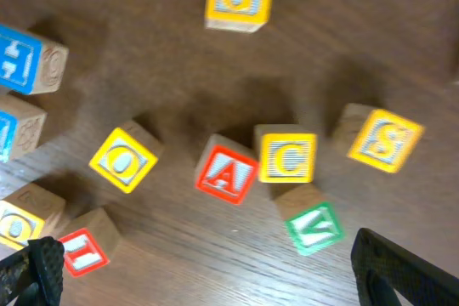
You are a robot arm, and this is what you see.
**What's the offset between my fingertips and the yellow-faced cube at pixel (285, 141), per axis of my own frame?
[A] 49 millimeters left, 9 millimeters up and 74 millimeters forward [B] 49 millimeters right, 9 millimeters up and 74 millimeters forward**
[B]

**For alignment with the green-bordered cube at pixel (314, 229), would you move the gripper left or right?
[A] right [B] left**
[A]

**Would the gripper have to move left or right to meet the red-faced cube at pixel (226, 170)?
[A] left [B] right**
[B]

**Robot self-check: advance 30 millimeters in gripper direction; still short of the green-bordered cube at pixel (314, 229)?
[A] No [B] Yes**
[B]

**how far forward along the tool axis is the red-faced cube at pixel (226, 170) relative to the finger tips
[A] 166 millimeters [B] 46 millimeters [C] 71 millimeters [D] 108 millimeters**
[C]

